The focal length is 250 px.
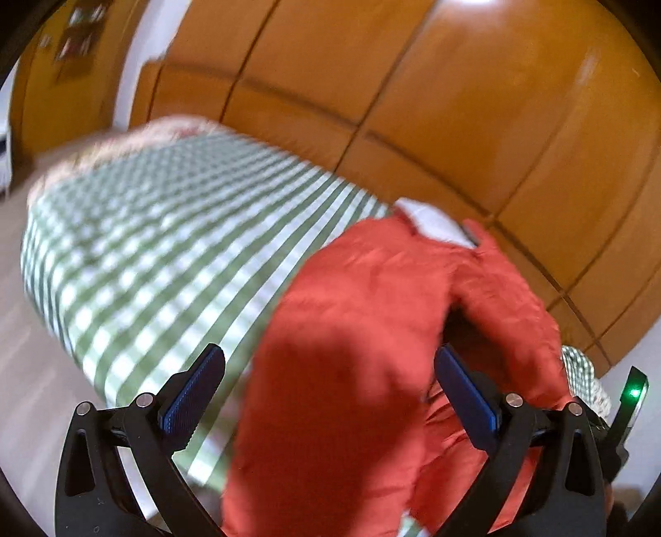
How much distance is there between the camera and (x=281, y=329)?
21.0 cm

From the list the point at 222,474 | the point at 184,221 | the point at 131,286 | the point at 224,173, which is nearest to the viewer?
the point at 222,474

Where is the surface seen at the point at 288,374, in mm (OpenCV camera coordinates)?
(-29, 73, 182)

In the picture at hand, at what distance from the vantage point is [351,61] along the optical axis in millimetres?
446

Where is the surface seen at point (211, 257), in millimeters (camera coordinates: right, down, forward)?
(-125, -21, 255)

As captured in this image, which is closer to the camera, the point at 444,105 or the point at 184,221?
the point at 184,221

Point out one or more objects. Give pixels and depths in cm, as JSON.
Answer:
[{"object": "green-checked bed", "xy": [165, 231], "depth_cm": 24.6}]

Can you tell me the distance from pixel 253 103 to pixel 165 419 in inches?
29.34

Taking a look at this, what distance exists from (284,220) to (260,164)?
0.20 metres

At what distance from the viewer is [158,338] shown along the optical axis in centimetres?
17.1

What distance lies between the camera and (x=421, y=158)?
0.55 metres

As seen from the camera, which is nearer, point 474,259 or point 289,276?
point 289,276

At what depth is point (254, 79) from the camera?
0.52 metres

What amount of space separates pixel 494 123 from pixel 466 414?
650mm

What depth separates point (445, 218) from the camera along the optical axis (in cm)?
53.0

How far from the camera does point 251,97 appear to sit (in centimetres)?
55.3

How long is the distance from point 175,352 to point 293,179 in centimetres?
41.1

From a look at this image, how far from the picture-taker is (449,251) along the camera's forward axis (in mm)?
399
